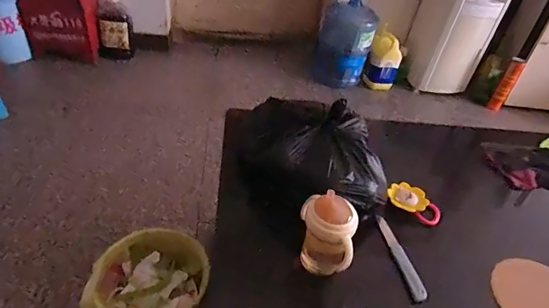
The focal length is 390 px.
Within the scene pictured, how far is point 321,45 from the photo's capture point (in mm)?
2055

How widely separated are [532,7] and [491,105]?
0.522m

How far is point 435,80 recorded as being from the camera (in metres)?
2.108

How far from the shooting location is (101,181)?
130.5 centimetres

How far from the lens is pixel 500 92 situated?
2.113 meters

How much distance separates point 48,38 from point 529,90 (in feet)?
8.066

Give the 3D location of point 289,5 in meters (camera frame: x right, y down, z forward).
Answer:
(0.080, -0.800, 2.106)

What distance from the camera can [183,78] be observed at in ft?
6.499

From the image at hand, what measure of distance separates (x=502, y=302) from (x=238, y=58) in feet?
5.725

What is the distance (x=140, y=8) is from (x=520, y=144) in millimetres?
1768

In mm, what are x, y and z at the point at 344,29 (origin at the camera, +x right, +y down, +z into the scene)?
(354, -627, 1967)

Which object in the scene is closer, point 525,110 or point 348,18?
point 348,18

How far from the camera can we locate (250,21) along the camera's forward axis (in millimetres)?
2136

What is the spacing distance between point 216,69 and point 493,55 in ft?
4.995

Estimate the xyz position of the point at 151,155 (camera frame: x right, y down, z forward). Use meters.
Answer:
(-0.461, 0.006, 1.460)

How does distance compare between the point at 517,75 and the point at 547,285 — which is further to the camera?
the point at 517,75

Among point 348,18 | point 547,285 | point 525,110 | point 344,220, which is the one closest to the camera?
point 344,220

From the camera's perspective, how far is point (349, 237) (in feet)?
1.815

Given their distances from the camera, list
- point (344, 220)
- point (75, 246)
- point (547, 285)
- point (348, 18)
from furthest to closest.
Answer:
point (348, 18) > point (75, 246) > point (547, 285) > point (344, 220)

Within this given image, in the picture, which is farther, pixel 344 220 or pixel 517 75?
pixel 517 75

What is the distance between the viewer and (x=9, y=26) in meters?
1.748

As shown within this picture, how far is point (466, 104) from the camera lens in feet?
7.270

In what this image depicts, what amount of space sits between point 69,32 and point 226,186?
1.482 meters
